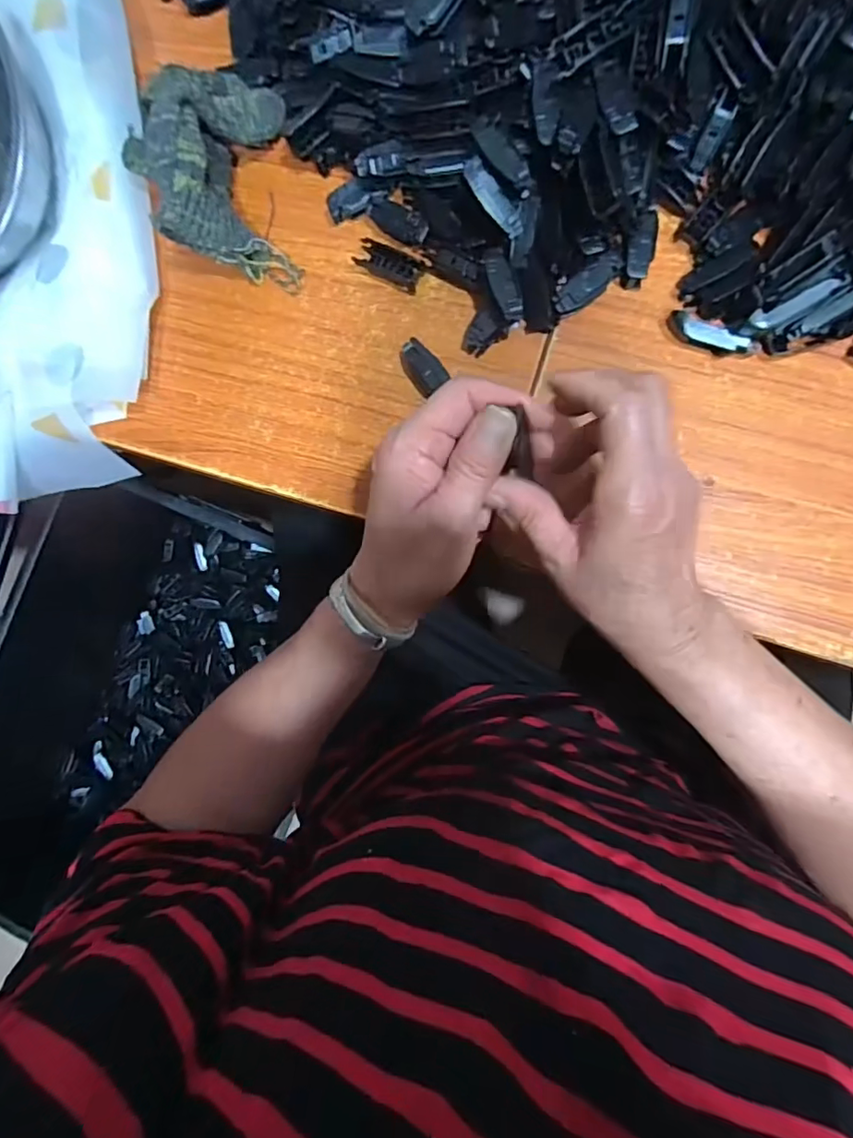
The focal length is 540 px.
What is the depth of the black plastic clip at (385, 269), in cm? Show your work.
Opposite edges: (361, 242), (425, 274)
Physical span ≈ 4.9 cm
Span in pixels = sqrt((425 - 361)^2 + (274 - 242)^2) = 72 px
Depth = focal length * physical span / span in pixels = 540 * 4.9 / 72 = 36.8 cm
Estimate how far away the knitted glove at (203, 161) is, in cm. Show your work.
Opposite edges: (223, 71), (223, 265)
Physical span ≈ 12.8 cm
Span in pixels = 265 - 71 = 194 px
Depth = focal length * physical span / span in pixels = 540 * 12.8 / 194 = 35.6 cm
